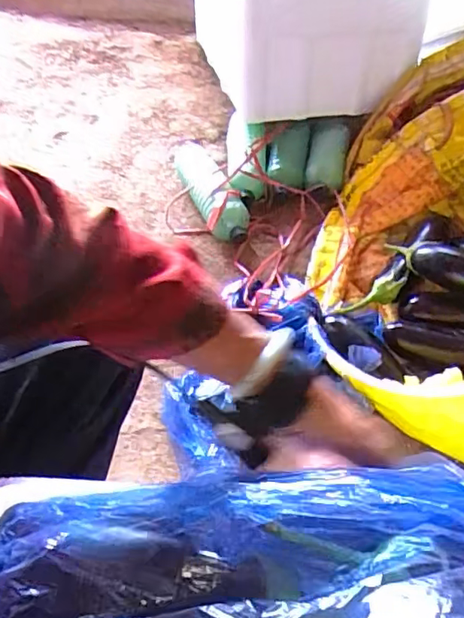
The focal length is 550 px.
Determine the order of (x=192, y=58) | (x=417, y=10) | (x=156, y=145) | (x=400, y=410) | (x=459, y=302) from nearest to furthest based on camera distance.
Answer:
(x=400, y=410)
(x=459, y=302)
(x=417, y=10)
(x=156, y=145)
(x=192, y=58)

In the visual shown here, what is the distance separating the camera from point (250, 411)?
1.312ft

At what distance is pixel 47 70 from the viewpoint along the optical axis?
4.374ft

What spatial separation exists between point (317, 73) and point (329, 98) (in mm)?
109

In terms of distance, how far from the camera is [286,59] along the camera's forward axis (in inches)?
45.70

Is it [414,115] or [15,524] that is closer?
[15,524]

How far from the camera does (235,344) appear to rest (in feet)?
1.252

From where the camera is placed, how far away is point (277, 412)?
39.7 centimetres

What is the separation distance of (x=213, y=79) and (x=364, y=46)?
352 mm

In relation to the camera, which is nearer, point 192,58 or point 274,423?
point 274,423

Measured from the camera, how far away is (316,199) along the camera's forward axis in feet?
3.427

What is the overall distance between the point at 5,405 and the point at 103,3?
1.319 metres

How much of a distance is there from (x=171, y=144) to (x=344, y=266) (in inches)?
18.28

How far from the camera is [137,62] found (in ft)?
4.274

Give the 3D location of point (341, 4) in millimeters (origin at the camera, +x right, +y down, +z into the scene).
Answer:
(191, -527, 964)

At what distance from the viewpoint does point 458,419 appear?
2.092 ft

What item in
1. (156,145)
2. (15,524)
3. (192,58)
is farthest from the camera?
(192,58)

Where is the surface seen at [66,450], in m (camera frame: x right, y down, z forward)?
(-0.129, 0.111, 0.427)

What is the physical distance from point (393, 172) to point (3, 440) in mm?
825

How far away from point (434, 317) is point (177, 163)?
1.893ft

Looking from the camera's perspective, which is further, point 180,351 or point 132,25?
point 132,25

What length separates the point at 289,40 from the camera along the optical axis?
1077 millimetres

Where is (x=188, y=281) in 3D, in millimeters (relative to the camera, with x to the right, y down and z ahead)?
(-29, -18, 368)
